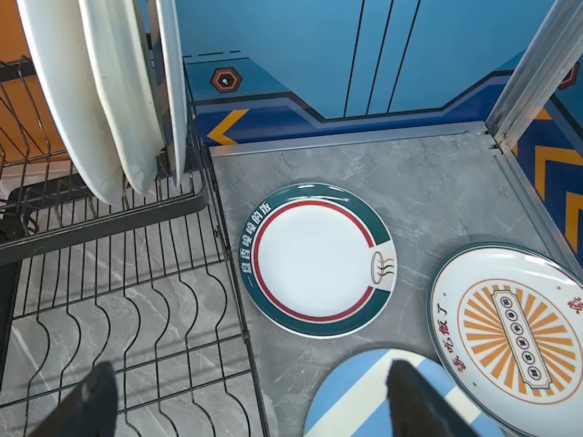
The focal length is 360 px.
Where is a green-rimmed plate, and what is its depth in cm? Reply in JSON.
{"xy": [318, 260], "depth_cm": 46.8}
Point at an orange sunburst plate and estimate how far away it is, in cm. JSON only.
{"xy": [524, 346], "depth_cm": 39.5}
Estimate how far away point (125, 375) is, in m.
0.407
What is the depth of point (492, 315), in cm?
41.5
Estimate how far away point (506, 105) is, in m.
0.574
